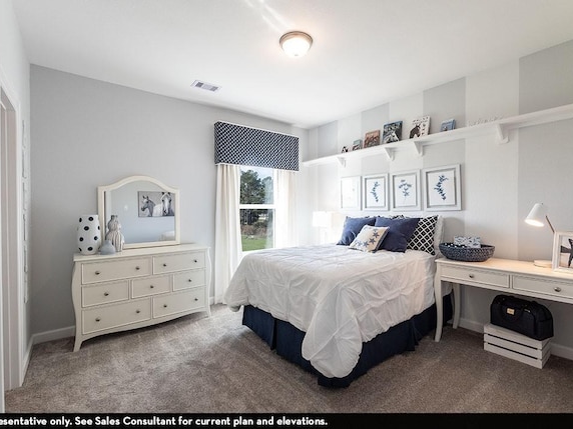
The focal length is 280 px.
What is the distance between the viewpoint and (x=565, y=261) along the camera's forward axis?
2.08 m

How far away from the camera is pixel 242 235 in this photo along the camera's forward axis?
4.16 metres

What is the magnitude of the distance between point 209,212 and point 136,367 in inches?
78.4

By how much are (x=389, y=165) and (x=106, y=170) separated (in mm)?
3363

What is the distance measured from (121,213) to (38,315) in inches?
47.0

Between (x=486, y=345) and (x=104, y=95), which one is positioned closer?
(x=486, y=345)

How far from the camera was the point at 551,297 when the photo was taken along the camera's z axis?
1.99m

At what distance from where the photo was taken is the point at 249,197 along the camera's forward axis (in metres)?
4.23

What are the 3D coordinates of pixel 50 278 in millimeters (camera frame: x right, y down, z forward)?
(-2310, 628, 2811)

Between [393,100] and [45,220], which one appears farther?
[393,100]

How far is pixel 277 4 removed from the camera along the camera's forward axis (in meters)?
1.89

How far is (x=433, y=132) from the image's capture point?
126 inches

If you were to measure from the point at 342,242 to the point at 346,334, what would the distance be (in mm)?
1741

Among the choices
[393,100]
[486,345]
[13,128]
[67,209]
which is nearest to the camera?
[13,128]

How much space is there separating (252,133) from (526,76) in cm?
309

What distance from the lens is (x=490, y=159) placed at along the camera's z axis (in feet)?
9.03

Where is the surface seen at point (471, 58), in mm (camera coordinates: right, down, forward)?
(1721, -1454, 2544)

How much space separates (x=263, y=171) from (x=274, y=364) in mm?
2824

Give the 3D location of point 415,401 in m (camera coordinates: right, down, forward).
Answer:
(0.83, 1.20, 1.77)

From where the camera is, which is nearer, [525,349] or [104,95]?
[525,349]

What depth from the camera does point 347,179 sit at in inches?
165

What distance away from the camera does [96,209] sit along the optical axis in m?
3.05

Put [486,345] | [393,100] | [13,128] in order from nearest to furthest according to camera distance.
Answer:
[13,128] → [486,345] → [393,100]
